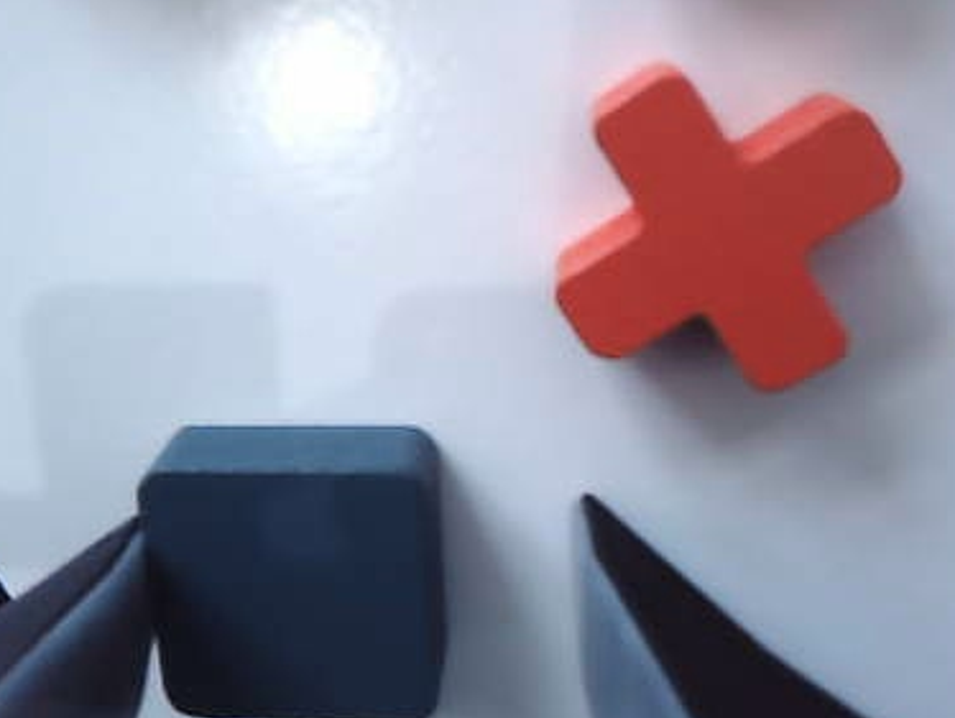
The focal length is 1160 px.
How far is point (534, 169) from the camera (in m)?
0.124
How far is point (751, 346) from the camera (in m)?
0.116
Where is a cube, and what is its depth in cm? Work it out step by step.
Position in the image: (294, 535)
Endpoints: (151, 574), (440, 574)
Size in the image = 440 - 151 = 289 px
True size: about 2.9 cm
Depth = focal length * true size / size in the image = 1160 * 2.9 / 289 = 11.6 cm
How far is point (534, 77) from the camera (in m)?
0.121
